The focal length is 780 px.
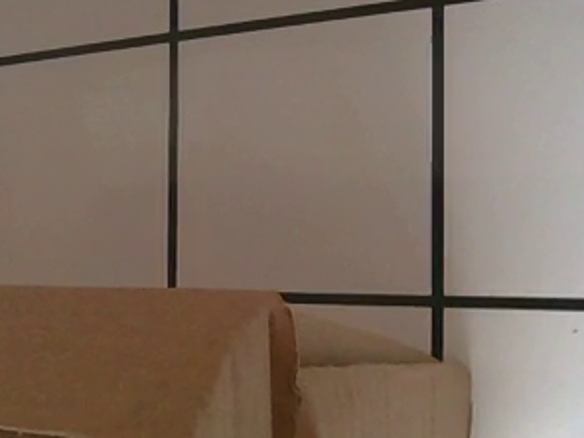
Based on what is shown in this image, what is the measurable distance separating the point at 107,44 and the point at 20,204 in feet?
0.252

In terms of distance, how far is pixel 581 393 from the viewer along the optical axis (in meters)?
0.247

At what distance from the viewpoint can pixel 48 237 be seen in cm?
31.8

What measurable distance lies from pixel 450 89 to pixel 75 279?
162mm

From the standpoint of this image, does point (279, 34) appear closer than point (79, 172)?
Yes

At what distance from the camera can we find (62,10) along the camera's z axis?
1.058ft

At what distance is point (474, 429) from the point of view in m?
0.257

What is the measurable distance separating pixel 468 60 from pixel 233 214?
0.317ft

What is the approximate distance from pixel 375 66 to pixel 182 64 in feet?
0.248

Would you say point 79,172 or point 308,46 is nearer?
point 308,46

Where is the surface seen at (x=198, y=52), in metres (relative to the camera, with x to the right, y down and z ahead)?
(-0.036, -0.063, 0.299)

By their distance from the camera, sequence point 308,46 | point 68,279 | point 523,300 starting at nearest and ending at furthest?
point 523,300 < point 308,46 < point 68,279

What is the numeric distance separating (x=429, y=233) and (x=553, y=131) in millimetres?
49

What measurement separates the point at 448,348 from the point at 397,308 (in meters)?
0.021

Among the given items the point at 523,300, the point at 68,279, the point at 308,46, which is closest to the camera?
the point at 523,300

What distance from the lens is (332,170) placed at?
279 millimetres

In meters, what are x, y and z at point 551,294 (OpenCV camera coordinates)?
(0.080, 0.024, 0.252)

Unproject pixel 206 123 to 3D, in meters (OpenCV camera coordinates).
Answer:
(-0.033, -0.036, 0.297)

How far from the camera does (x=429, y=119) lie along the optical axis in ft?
0.881

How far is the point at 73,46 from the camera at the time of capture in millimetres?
320

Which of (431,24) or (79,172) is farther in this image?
(79,172)

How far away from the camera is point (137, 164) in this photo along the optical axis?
0.306 meters

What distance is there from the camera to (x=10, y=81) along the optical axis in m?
0.330
